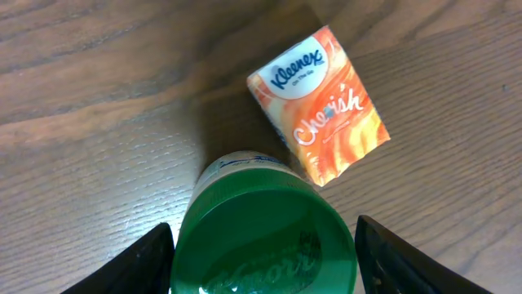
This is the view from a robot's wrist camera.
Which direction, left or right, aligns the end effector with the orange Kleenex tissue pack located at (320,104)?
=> The answer is right.
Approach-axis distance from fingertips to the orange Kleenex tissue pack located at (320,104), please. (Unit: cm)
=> 6.8 cm ahead.
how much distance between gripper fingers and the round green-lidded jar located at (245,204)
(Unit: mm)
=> I estimate 19 mm.
